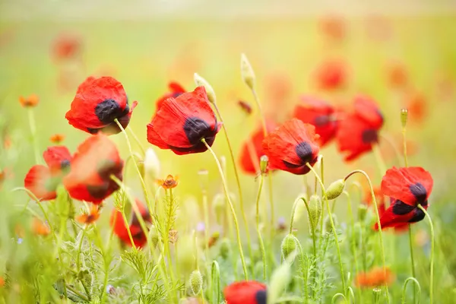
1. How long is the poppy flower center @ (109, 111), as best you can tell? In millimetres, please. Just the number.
25
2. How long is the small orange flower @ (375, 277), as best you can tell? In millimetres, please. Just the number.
29
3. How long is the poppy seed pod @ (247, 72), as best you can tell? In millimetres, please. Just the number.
31
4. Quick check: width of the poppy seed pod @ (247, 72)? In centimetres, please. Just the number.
1.0
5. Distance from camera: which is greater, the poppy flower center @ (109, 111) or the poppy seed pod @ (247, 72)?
poppy seed pod
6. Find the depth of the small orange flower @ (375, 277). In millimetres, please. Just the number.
591
